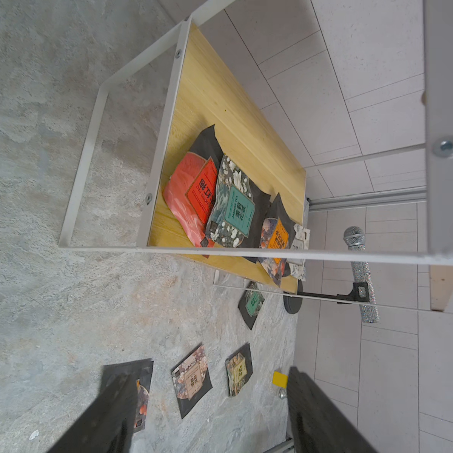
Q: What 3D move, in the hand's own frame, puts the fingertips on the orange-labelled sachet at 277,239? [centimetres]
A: 8.2 centimeters right, 6.0 centimeters down, 22.7 centimeters forward
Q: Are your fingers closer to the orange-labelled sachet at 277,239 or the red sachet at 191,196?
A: The red sachet
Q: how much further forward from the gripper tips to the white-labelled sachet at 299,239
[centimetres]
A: 27.7 centimeters
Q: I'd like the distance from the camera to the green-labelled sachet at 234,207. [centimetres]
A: 25.1 centimeters
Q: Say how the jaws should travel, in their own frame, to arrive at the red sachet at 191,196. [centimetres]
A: 1.9 centimeters left, 2.1 centimeters up, 14.3 centimeters forward
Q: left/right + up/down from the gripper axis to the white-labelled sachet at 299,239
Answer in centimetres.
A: 12.9 centimeters right, 8.7 centimeters down
